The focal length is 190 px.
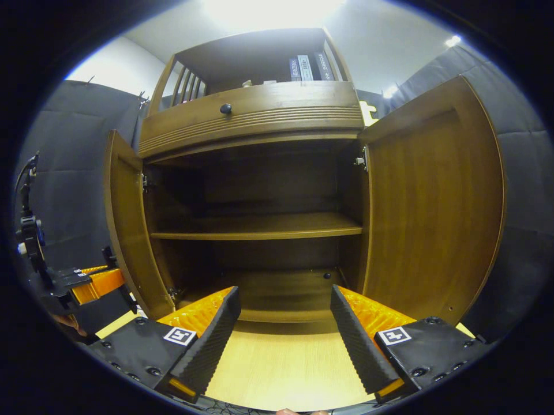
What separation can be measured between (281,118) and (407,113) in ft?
0.76

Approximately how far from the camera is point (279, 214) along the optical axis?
60.8 cm

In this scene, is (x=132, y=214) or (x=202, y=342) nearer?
(x=202, y=342)

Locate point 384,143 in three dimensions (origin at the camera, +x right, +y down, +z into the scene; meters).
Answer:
(0.158, -0.110, 0.224)

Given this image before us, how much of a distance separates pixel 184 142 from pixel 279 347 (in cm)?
61.3

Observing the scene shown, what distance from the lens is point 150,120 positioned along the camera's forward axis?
35.1 centimetres

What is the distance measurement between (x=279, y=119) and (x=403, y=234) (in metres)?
0.31

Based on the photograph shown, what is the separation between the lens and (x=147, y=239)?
1.261 ft

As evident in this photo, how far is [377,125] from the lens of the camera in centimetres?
22.4

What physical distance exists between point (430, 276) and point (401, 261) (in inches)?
2.68

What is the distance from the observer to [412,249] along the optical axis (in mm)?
176

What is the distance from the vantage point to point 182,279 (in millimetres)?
508

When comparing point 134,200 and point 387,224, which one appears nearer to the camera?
point 387,224

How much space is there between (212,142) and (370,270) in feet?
1.41

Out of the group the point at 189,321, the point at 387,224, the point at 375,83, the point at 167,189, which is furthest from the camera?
the point at 375,83

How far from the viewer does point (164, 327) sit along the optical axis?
0.06 m

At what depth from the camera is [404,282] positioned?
0.18 meters

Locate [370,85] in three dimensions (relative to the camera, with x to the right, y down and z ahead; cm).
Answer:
(69.9, -108.3, 97.7)

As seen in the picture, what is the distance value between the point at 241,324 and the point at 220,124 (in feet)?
2.06

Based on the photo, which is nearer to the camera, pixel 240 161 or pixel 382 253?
pixel 382 253

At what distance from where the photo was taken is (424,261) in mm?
148

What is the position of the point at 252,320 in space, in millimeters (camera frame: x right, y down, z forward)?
(-70, 342, 406)

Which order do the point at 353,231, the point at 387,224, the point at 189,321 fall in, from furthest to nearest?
the point at 353,231 → the point at 387,224 → the point at 189,321
